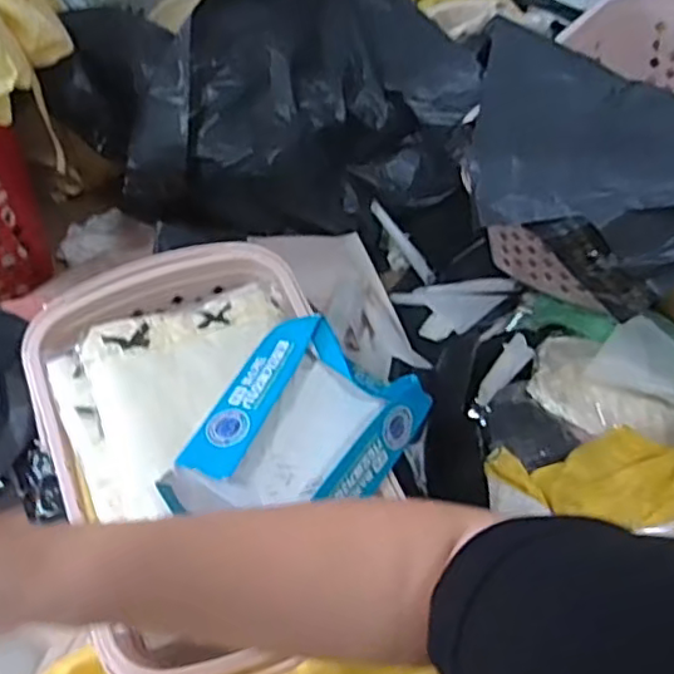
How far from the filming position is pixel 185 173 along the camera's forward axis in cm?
92.8

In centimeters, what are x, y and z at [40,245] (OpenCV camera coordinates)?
(-43.0, -13.2, 102.2)

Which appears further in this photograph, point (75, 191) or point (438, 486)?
point (75, 191)

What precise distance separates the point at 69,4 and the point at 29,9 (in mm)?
320

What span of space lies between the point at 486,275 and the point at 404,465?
0.351 m

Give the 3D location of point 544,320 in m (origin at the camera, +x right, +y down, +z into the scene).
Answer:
(0.275, -0.020, 0.988)

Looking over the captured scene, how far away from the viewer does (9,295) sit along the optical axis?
1.013 meters

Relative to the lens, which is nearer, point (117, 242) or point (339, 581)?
point (339, 581)

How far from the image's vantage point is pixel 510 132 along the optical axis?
35.68 inches

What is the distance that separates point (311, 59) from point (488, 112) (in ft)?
0.885

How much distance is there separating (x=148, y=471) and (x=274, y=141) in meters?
0.518

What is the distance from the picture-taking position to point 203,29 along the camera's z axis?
93.6cm

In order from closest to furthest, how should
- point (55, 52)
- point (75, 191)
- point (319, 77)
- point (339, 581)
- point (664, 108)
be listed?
point (339, 581) < point (55, 52) < point (664, 108) < point (319, 77) < point (75, 191)

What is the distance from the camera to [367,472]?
2.067ft

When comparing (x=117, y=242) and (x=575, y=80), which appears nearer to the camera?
(x=575, y=80)

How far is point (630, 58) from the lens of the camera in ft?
3.694

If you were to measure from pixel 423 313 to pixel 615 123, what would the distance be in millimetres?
346

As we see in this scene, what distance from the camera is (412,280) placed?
3.582ft

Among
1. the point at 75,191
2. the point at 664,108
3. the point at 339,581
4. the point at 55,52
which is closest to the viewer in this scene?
the point at 339,581

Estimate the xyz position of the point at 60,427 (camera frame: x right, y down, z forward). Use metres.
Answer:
(-0.269, 0.088, 0.677)

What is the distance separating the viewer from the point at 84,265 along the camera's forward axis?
1060mm

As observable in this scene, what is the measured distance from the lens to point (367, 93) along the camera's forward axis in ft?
3.377

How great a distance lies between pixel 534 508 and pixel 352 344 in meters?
0.325
